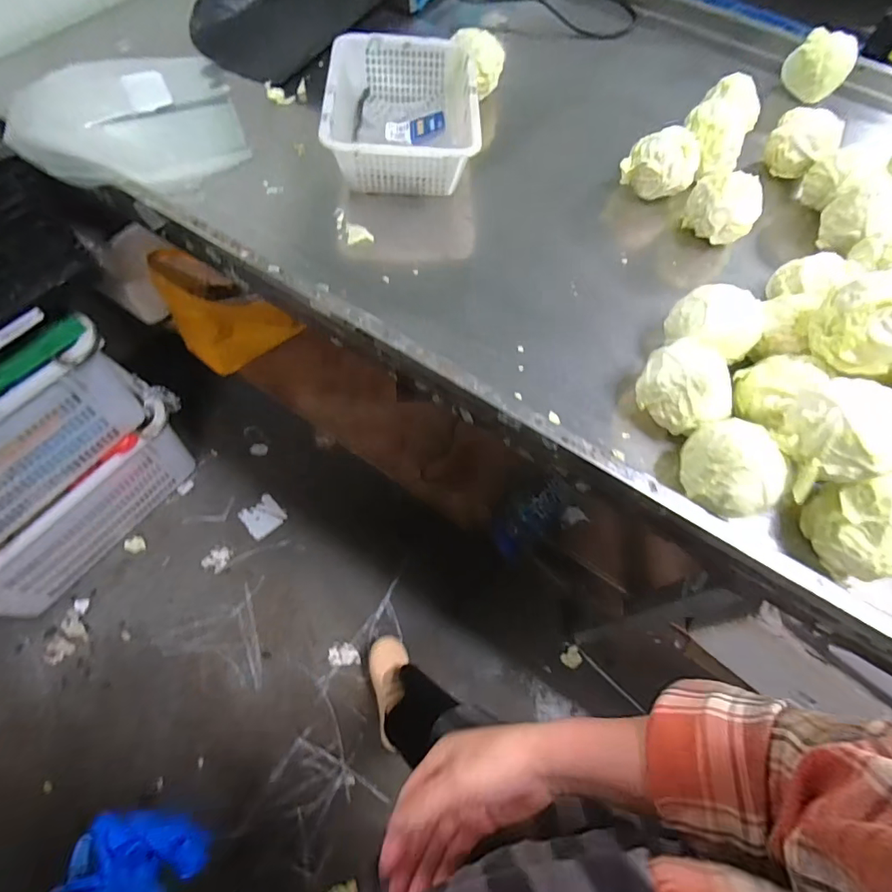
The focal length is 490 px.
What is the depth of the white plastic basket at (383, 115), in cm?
80.0
